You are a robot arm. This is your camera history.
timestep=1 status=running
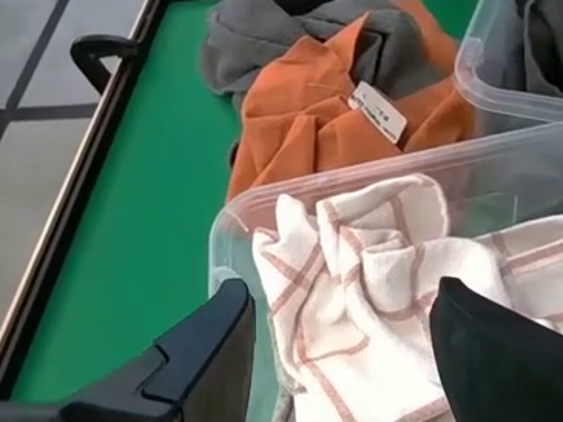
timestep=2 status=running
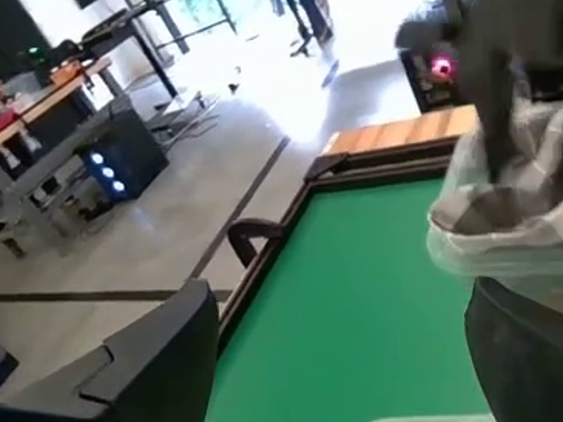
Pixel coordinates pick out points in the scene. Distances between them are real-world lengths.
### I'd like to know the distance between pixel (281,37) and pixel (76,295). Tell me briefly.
282.1 cm

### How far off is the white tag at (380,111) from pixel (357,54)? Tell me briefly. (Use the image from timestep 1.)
approx 5.1 cm

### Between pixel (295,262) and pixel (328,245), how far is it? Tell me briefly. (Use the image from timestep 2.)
Around 4.8 cm, point to point.

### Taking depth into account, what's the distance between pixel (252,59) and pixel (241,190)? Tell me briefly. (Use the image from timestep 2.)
212.9 cm

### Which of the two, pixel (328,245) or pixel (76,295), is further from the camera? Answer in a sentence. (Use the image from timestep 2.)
It would be pixel (76,295).

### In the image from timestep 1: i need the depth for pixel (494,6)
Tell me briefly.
Close to 33.3 cm.

